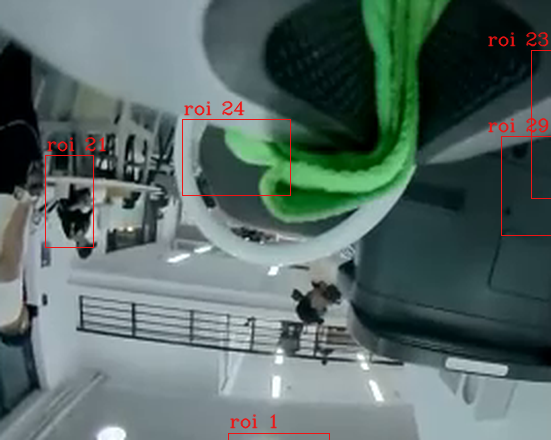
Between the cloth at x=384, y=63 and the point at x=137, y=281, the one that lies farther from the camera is the point at x=137, y=281.
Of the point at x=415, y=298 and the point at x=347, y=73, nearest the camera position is the point at x=347, y=73.
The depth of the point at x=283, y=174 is 102 mm.
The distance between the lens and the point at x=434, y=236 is 527 mm.
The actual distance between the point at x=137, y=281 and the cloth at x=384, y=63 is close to 6145 mm.
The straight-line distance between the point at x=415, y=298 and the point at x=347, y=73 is 533 mm.
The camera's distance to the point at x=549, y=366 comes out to 388 mm.
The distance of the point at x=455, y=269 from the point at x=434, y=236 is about 75 mm.
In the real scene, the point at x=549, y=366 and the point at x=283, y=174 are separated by 641 mm, point to point.
